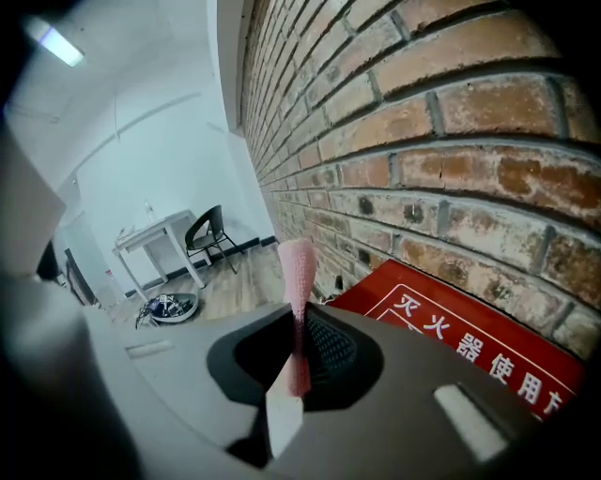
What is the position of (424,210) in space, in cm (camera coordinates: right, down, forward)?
(15.3, -3.1, 14.1)

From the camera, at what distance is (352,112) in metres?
0.171

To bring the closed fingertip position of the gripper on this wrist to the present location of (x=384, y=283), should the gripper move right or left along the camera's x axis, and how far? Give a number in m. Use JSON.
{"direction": "right", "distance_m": 0.113}

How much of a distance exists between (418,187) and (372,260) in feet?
0.567

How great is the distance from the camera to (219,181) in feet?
4.819

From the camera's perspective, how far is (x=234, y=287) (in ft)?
3.687

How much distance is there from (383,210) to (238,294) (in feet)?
3.805

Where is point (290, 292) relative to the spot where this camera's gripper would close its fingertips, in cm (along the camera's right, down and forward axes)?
(-0.1, -1.0, -0.5)

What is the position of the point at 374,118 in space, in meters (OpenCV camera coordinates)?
(0.099, -0.159, 0.148)

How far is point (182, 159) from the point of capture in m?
1.235

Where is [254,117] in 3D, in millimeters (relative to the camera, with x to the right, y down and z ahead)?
(-274, -698, 674)

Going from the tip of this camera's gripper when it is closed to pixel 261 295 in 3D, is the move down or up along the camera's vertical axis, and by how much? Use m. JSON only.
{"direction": "down", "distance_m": 0.391}

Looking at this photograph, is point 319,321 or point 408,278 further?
point 408,278

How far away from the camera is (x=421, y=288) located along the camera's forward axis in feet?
0.428

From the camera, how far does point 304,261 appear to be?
0.108 m

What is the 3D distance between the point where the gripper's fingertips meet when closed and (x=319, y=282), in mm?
641

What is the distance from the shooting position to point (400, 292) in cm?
14.0

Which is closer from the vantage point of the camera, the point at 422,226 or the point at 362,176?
the point at 422,226

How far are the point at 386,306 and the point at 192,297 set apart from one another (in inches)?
54.70

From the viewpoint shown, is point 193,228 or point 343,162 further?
point 193,228

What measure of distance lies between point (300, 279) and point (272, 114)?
0.612m

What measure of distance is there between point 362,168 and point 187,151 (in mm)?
1941

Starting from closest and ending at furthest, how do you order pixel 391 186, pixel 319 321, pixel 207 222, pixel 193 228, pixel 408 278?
pixel 319 321 → pixel 408 278 → pixel 391 186 → pixel 193 228 → pixel 207 222

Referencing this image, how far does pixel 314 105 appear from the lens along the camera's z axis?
0.772ft

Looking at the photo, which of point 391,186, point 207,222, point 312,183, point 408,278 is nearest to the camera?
point 408,278

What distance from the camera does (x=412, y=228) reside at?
0.165 m

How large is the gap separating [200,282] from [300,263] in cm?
153.1
